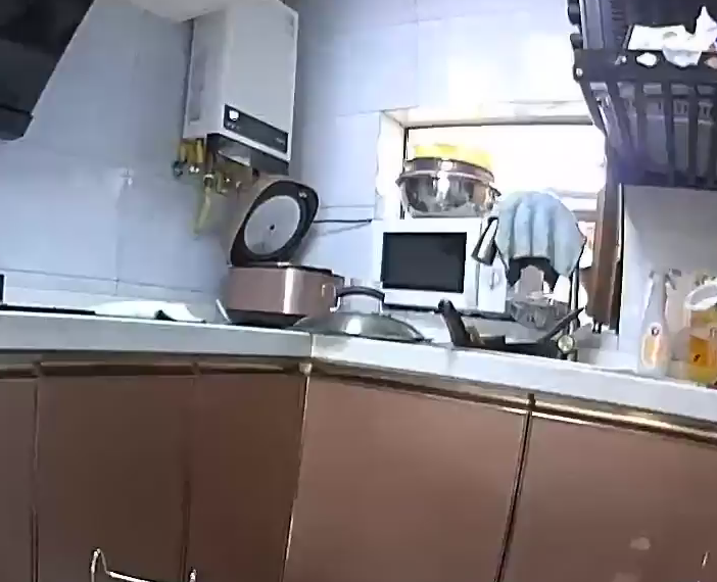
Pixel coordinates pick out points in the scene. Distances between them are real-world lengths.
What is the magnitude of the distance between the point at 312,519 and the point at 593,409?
587 millimetres

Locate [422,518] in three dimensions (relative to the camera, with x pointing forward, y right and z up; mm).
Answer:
(1074, 125, -396)

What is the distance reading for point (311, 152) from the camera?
195.2 centimetres

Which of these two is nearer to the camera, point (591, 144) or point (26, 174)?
point (26, 174)

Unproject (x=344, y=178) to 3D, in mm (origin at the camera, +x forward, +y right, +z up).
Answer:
(1900, -32, 341)

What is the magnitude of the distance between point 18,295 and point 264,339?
0.591m

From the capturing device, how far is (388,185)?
185.3cm

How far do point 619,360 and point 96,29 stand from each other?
4.955 feet

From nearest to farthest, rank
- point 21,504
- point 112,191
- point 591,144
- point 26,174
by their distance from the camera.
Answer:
1. point 21,504
2. point 26,174
3. point 112,191
4. point 591,144

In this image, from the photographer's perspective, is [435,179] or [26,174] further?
[435,179]

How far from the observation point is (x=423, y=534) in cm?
106.8

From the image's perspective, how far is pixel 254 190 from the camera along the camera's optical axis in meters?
1.723

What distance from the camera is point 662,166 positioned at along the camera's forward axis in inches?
53.02

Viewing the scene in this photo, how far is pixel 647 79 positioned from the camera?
945mm

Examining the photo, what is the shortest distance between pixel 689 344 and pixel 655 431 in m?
0.512

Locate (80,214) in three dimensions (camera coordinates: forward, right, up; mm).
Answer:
(1384, -642, 197)

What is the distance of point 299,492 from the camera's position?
120.4cm

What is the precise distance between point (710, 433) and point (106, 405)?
908 mm

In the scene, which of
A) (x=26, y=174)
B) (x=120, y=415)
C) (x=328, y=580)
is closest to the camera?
(x=120, y=415)

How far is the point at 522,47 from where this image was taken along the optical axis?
5.546ft

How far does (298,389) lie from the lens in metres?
1.209

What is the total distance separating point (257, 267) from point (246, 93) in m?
0.492

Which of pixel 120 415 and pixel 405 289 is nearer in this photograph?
pixel 120 415
